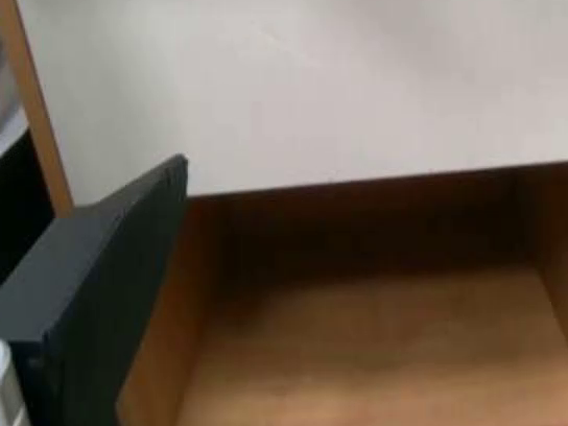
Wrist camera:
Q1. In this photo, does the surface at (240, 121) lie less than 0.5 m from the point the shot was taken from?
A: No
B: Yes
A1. B

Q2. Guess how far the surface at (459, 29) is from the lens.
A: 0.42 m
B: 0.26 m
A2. B

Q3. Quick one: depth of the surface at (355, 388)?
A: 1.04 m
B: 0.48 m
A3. B

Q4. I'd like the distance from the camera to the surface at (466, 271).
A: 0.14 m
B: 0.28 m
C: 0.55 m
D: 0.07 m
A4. C

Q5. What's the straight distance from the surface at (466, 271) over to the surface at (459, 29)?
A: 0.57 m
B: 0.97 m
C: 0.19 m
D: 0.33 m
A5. D

